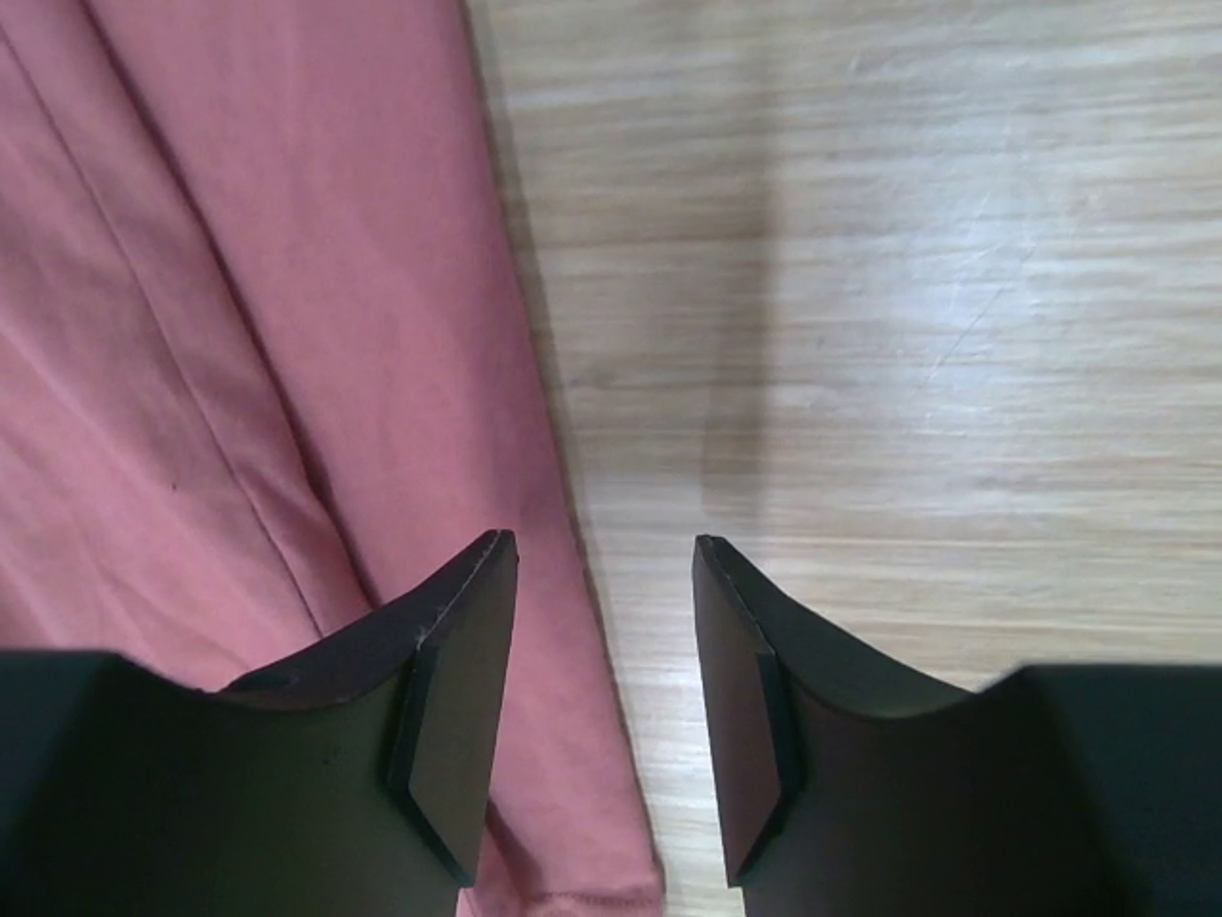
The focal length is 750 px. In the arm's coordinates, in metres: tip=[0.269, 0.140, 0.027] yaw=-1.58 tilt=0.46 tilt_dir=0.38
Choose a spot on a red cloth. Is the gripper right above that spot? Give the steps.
Red cloth: pixel (273, 400)
Going straight down, the gripper lands at: (615, 506)
Error right in the picture ~ -0.076 m
Error up in the picture ~ 0.020 m
Picture right, in the arm's axes = (cos(yaw), sin(yaw)) = (cos(-1.58), sin(-1.58)) = (-0.009, -1.000)
Picture up, in the arm's axes = (-sin(yaw), cos(yaw)) = (1.000, -0.009)
Move = error right * picture right + error up * picture up = -0.076 * (-0.009, -1.000) + 0.020 * (1.000, -0.009) = (0.021, 0.076) m
New position = tip + move = (0.269, 0.140) + (0.021, 0.076) = (0.290, 0.216) m
Length of the move = sqrt(0.021**2 + 0.076**2) = 0.079 m
Lined up (within 0.02 m)? 0.079 >= 0.02, so no
